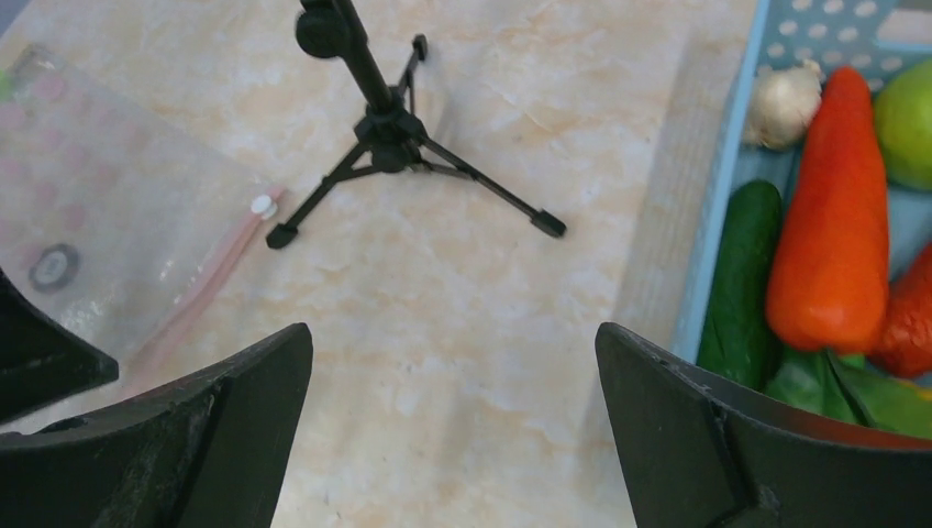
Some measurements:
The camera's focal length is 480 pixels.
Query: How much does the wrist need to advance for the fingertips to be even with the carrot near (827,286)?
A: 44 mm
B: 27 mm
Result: A: 44 mm
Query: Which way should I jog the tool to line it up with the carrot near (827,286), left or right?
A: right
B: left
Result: A: right
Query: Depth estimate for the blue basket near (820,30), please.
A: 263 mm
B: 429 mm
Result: A: 263 mm
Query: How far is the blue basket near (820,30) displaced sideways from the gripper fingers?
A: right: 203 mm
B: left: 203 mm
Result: A: right: 203 mm
